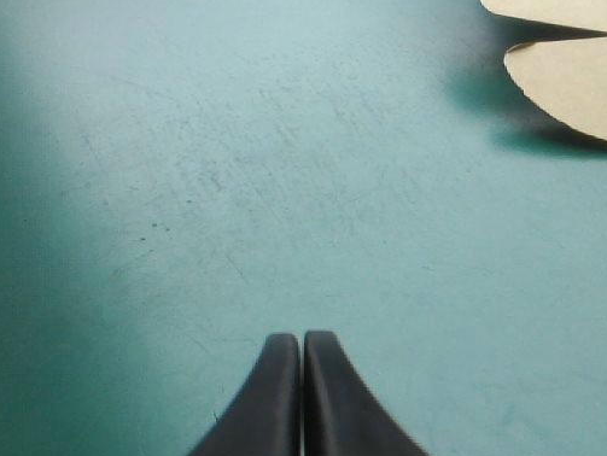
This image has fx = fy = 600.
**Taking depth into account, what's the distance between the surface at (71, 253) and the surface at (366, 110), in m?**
approximately 0.244m

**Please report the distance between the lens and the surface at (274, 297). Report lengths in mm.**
approximately 345mm

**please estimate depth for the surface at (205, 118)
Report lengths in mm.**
approximately 469mm

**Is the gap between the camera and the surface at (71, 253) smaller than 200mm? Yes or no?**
no

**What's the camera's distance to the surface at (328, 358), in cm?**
approximately 10.3cm

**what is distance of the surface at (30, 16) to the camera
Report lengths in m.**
approximately 0.583m

